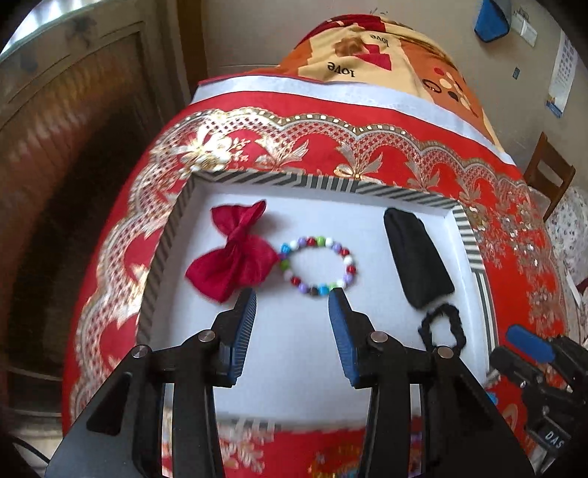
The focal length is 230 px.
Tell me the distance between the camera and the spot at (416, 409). 14.3 cm
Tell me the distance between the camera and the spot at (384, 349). 6.9 cm
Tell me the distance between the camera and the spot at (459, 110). 32.3 cm
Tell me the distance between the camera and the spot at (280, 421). 14.1 cm
